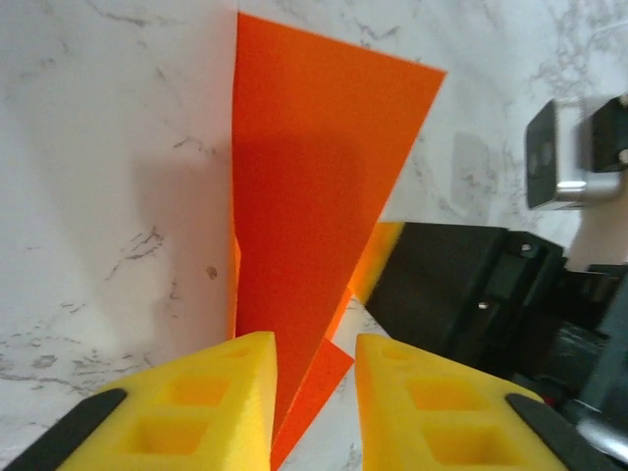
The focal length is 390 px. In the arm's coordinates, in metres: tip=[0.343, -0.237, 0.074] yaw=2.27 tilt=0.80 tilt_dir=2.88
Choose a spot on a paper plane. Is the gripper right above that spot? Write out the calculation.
Paper plane: pixel (314, 177)
Spot straight below the gripper: (208, 300)
Error right in the image ≈ 0.017 m
Error up in the image ≈ 0.045 m
Image right, in the arm's axes = (cos(yaw), sin(yaw)) = (cos(2.27), sin(2.27)) = (-0.644, 0.765)
Image up, in the arm's axes = (-sin(yaw), cos(yaw)) = (-0.765, -0.644)
Move = error right * image right + error up * image up = 0.017 * (-0.644, 0.765) + 0.045 * (-0.765, -0.644) = (-0.045, -0.016) m
New position = tip + move = (0.343, -0.237) + (-0.045, -0.016) = (0.298, -0.253) m
Length of the move = sqrt((-0.045)^2 + (-0.016)^2) = 0.048 m
Lined up (within 0.02 m)? 0.048 >= 0.02, so no
